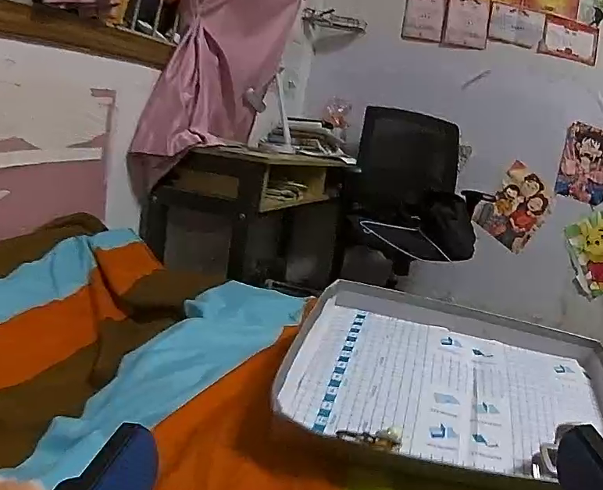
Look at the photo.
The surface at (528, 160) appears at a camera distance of 2030 millimeters.
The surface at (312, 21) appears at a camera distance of 2204 millimeters.
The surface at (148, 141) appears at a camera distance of 1262 millimeters.
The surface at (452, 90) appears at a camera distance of 2117 millimeters.
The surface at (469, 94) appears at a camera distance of 2092 millimeters.
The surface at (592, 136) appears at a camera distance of 1903 millimeters.
